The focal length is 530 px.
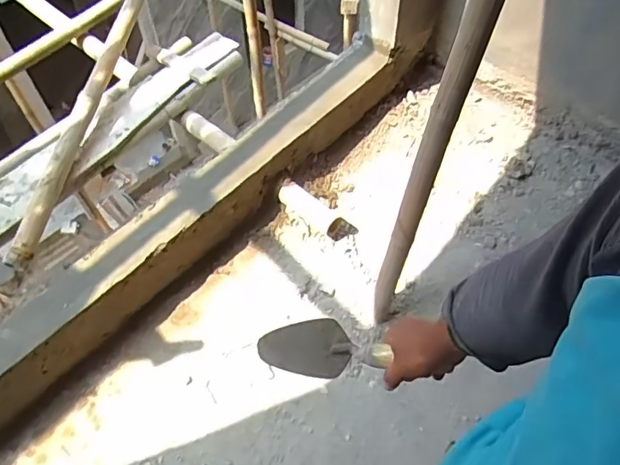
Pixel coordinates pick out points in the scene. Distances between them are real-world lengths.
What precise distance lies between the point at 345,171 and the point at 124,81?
3.054 ft

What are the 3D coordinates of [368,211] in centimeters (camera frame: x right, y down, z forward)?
(19.5, -6.9, 175.9)

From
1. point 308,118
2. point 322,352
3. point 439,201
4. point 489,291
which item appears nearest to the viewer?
point 489,291

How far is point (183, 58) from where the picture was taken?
5.904 feet

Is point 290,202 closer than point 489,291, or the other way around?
point 489,291

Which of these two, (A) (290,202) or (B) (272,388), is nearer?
(B) (272,388)

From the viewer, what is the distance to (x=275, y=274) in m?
1.58

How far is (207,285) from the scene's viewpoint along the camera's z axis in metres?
1.55

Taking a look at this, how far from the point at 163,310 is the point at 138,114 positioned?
26.50 inches

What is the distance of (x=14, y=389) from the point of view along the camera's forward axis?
49.94 inches

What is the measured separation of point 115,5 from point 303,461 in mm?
1653

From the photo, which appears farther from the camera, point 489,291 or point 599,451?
point 489,291

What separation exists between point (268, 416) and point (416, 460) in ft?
1.29

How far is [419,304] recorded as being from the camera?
1577 millimetres

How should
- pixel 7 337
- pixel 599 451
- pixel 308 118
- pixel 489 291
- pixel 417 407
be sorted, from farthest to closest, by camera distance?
1. pixel 308 118
2. pixel 417 407
3. pixel 7 337
4. pixel 489 291
5. pixel 599 451

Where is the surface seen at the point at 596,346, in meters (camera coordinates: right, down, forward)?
(0.119, 0.048, 0.220)

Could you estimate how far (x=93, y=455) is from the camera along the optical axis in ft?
4.40

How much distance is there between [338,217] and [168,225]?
1.781 feet

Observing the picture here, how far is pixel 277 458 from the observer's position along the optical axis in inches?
52.52

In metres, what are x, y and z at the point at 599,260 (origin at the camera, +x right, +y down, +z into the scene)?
(0.141, 0.013, 0.255)

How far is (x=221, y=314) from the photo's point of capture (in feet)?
5.00

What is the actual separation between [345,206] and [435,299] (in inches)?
16.59

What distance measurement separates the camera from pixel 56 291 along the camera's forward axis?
1.30 metres
